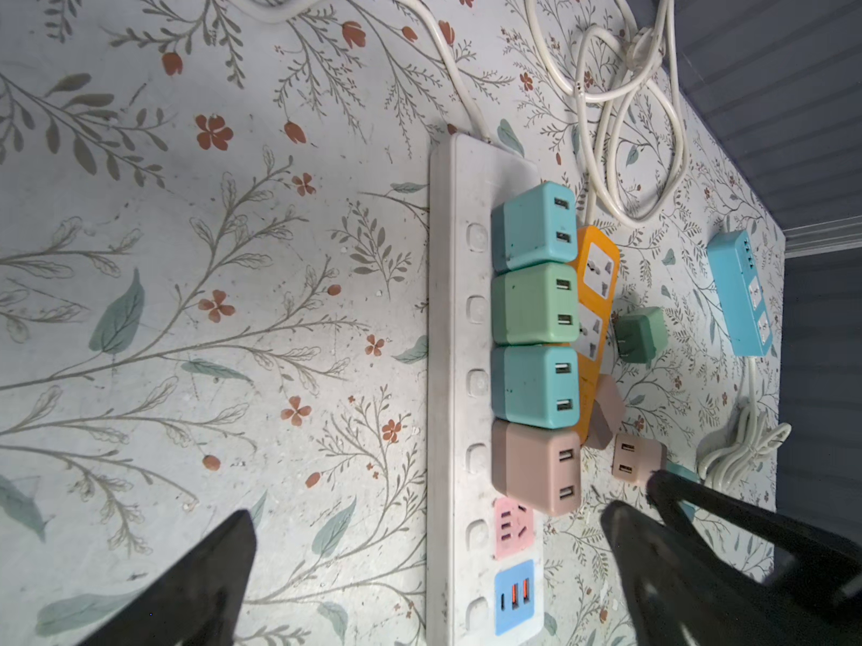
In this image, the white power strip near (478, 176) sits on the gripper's right.
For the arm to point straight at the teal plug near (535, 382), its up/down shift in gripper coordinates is 2.6 cm down.
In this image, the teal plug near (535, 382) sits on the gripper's right.
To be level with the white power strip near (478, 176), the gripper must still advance 17.7 cm.
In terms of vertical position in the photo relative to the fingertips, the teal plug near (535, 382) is further up.
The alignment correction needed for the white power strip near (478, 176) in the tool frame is 2.8 cm right and 6.2 cm up.
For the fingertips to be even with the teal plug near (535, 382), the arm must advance 9.7 cm.
